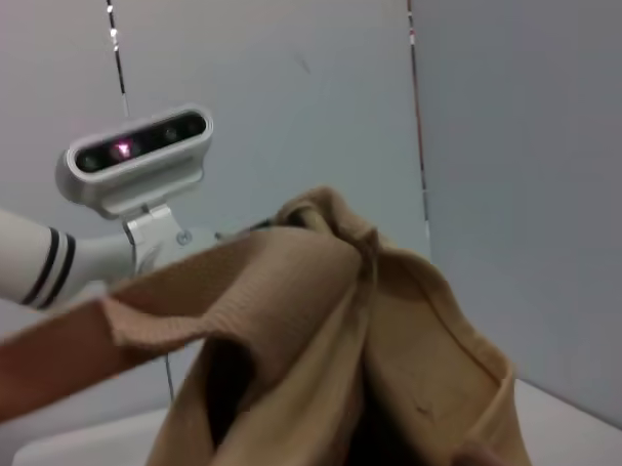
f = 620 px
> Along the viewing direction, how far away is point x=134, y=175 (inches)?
14.1 in
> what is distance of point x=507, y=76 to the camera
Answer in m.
0.704 m
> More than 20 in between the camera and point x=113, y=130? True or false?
false
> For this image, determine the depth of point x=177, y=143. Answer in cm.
36.4 cm
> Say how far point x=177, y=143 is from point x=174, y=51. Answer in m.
0.455 m
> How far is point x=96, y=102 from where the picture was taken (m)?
0.755 m
